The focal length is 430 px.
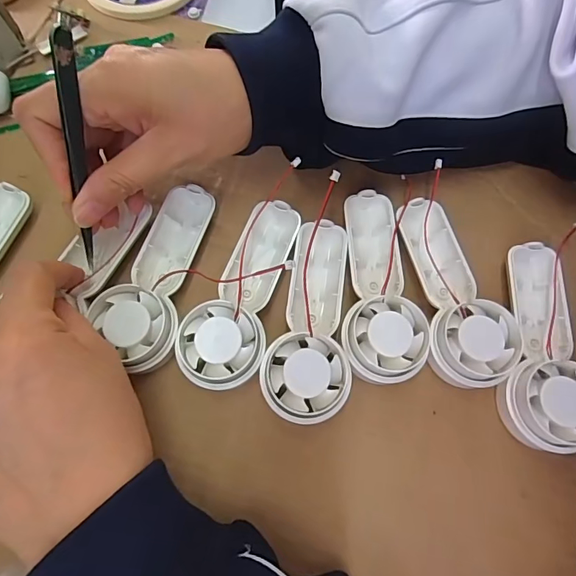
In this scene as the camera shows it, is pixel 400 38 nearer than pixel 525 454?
Yes

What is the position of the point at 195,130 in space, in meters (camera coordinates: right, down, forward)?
(-0.044, -0.076, 0.203)

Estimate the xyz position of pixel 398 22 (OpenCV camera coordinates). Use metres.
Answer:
(0.056, -0.135, 0.211)

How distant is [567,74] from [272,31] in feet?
0.502

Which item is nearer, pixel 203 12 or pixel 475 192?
pixel 475 192

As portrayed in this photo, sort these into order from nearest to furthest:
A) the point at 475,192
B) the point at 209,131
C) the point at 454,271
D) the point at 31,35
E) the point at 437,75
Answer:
the point at 209,131
the point at 437,75
the point at 454,271
the point at 475,192
the point at 31,35

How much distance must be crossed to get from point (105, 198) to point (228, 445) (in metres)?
0.143

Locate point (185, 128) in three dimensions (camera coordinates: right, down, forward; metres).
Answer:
(-0.049, -0.076, 0.201)

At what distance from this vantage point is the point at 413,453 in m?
0.238

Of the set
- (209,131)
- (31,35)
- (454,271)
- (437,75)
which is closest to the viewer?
(209,131)

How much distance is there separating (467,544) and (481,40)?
0.862ft

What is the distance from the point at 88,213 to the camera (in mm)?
216

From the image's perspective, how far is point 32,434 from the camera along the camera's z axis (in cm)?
16.2

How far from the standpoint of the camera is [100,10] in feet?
1.038

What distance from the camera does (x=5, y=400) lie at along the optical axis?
16.0cm

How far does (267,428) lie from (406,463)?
7.6 cm

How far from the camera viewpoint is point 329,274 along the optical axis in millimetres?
262

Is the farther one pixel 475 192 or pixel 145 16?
pixel 145 16

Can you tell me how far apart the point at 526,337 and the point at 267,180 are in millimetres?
184

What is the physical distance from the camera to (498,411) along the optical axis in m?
0.241

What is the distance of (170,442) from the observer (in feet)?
0.769

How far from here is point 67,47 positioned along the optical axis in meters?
0.169

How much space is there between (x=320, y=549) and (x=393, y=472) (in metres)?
0.053
